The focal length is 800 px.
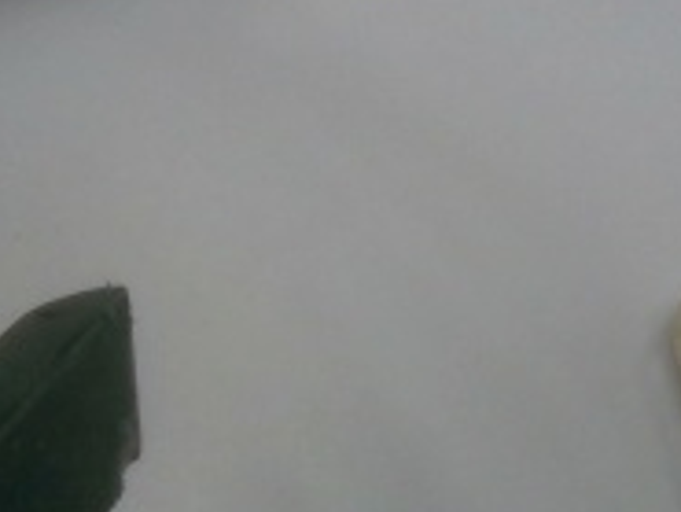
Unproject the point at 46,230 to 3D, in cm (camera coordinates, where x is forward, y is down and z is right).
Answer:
(23.9, -0.8, -8.7)

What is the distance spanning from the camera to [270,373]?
21.0 centimetres

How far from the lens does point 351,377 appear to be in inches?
8.25

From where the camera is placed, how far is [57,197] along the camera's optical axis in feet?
0.810

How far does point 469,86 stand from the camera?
28.0 cm

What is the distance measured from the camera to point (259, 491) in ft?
0.625

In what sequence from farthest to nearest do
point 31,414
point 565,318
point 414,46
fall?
point 414,46 > point 565,318 > point 31,414

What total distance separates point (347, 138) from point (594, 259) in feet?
0.288

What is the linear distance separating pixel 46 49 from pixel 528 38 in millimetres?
175

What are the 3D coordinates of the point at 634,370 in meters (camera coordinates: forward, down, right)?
(0.211, 0.031, 0.079)

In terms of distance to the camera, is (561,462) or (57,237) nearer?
(561,462)

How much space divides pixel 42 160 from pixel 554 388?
0.171 m

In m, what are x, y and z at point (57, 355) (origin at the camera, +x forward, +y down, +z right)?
(0.082, 0.010, -0.029)

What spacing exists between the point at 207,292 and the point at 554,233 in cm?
10.4

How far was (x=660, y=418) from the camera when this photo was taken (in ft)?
0.662

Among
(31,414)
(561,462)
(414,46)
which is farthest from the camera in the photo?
(414,46)

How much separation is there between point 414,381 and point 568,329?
0.152 ft

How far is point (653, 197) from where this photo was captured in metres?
0.248

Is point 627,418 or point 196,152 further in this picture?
point 196,152

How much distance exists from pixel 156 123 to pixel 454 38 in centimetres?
11.3

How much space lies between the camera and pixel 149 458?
19.6 centimetres

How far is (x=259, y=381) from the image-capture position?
209 millimetres

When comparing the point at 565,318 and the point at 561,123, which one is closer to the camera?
the point at 565,318
